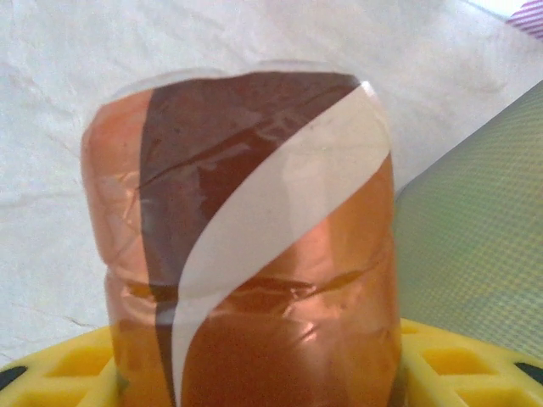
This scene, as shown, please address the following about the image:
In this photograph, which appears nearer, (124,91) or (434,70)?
(124,91)

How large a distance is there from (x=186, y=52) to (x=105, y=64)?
6.5 cm

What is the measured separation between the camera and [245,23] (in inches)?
12.19

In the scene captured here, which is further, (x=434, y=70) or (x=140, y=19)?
(x=434, y=70)

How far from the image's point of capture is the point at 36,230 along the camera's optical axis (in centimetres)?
20.1

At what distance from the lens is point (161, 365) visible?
2.16 inches

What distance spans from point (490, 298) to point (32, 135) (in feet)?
0.927

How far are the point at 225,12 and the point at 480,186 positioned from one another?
0.266 m

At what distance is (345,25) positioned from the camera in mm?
346

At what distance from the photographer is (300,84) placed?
0.061 meters

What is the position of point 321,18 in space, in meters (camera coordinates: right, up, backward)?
(0.057, 0.192, -0.340)

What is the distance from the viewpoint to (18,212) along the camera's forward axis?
0.664ft

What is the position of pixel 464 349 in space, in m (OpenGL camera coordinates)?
(0.041, -0.030, -0.068)

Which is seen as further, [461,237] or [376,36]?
[376,36]

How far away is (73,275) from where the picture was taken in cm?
19.8

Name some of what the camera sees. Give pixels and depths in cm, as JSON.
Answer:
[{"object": "bottle", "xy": [255, 246], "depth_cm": 5.5}]

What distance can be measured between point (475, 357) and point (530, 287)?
9.2 cm

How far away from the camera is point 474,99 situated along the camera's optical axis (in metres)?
0.359
